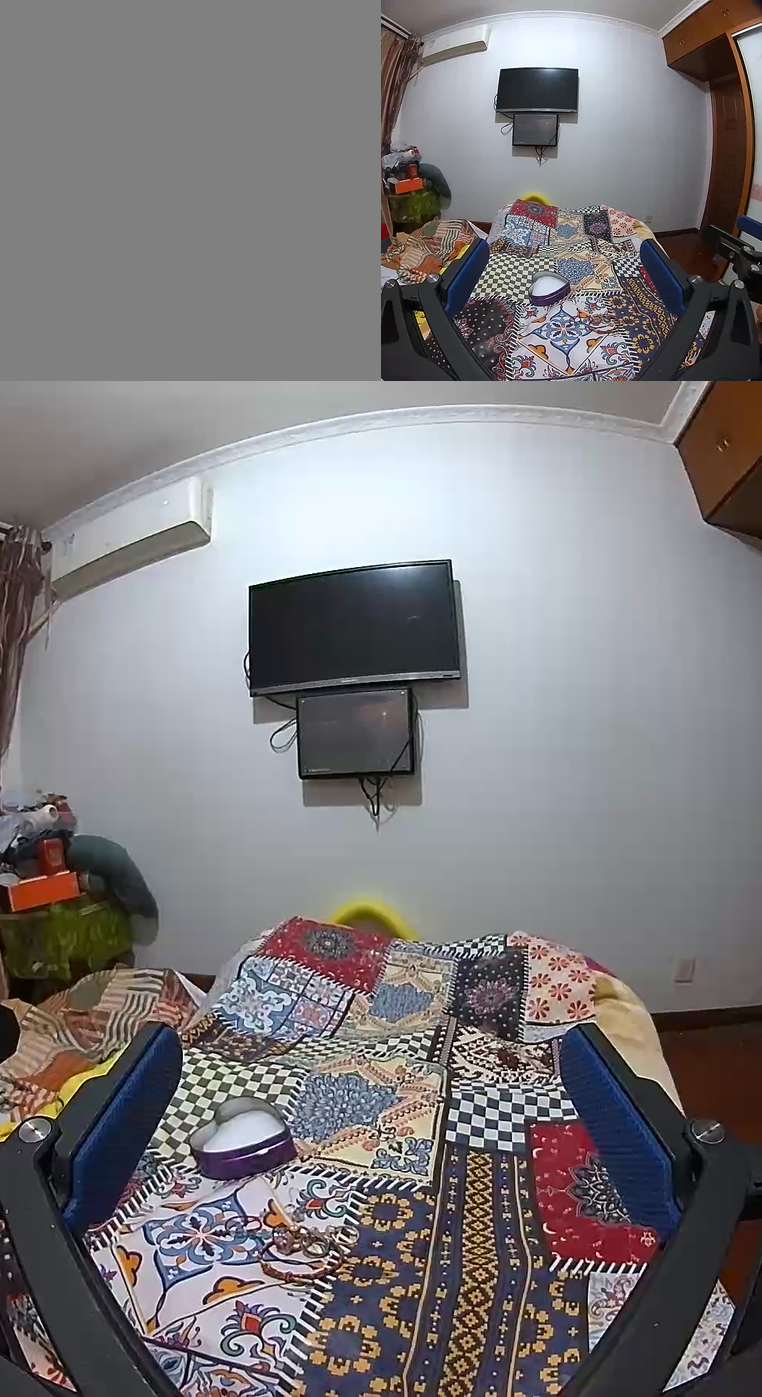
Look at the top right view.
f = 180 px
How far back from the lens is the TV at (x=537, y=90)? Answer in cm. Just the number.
139.4
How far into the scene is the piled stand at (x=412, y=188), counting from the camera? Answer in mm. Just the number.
1073
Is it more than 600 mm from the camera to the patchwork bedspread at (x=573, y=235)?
yes
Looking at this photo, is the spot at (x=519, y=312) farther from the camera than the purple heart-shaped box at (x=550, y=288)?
no
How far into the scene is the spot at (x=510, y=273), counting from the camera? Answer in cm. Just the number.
43.8
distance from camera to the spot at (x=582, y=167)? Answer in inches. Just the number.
65.3
